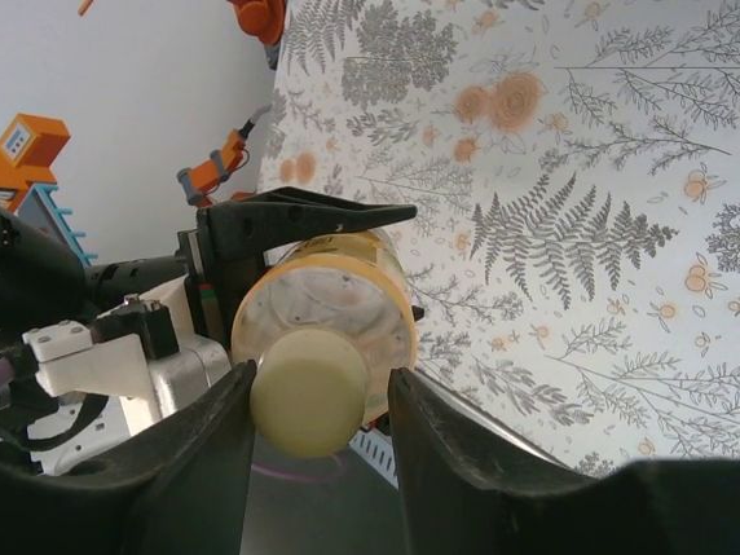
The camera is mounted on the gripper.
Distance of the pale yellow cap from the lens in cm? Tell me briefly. Roughly 13.0 centimeters from the viewpoint.
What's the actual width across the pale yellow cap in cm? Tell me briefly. Maybe 2.9 centimeters.
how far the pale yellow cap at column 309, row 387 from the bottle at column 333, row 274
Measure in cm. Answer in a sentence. I'd say 4.4 centimeters.
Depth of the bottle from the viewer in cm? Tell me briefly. Around 16.1 centimeters.
